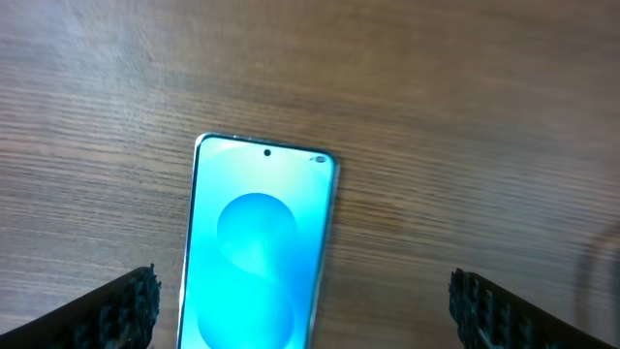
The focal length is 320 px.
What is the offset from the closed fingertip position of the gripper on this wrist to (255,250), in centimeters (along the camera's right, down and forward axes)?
(-2.7, 0.5, 6.5)

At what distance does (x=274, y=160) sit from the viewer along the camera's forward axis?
0.517 ft

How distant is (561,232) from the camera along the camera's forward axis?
0.173 metres

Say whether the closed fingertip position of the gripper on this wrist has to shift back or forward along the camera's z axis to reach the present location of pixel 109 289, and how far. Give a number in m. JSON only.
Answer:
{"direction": "back", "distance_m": 0.019}

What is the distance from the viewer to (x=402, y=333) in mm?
177

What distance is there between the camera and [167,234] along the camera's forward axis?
6.46 inches

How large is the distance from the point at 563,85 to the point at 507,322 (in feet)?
0.490

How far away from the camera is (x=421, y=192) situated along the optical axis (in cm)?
16.7

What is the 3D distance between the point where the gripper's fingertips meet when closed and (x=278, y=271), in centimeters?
7.1

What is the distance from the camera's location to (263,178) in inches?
6.24

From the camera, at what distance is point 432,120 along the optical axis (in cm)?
16.3

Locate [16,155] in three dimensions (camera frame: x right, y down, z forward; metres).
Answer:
(-0.148, -0.010, 0.157)

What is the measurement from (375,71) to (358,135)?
1.30 inches

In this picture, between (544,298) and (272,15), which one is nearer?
(272,15)

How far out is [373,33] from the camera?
156 mm

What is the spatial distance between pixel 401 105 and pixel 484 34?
0.183 feet

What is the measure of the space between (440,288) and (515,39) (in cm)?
13.8

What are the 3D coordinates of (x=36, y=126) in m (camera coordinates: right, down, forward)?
(-0.137, -0.024, 0.156)

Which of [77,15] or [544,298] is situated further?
[544,298]

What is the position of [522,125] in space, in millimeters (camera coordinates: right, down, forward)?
(112, -26, 165)

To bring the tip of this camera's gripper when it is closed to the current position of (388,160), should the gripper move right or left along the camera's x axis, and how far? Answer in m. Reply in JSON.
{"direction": "right", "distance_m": 0.042}

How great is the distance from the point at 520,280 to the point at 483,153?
0.076 meters

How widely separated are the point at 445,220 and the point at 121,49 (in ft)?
0.614

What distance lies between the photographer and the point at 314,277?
166 mm
